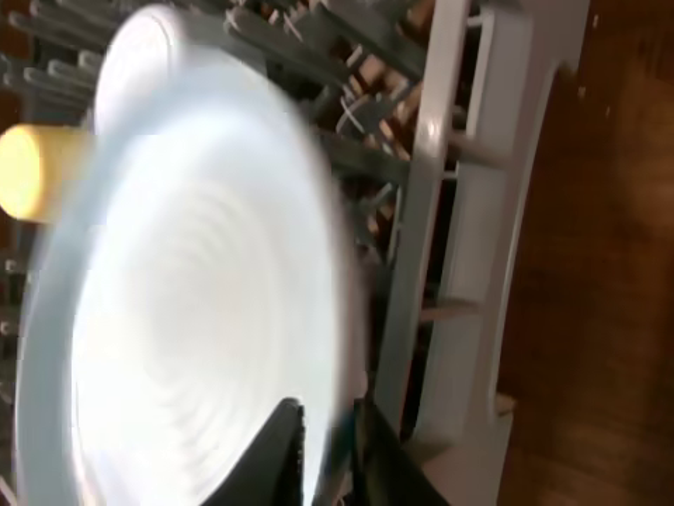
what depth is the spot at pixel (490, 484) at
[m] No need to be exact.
about 0.20 m

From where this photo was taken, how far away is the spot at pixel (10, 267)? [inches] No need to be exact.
about 17 in

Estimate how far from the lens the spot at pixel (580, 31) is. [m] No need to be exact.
about 0.19 m

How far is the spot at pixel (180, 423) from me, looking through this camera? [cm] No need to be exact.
about 14 cm

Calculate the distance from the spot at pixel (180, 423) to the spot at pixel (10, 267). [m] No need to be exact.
about 0.40 m

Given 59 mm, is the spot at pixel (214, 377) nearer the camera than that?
no

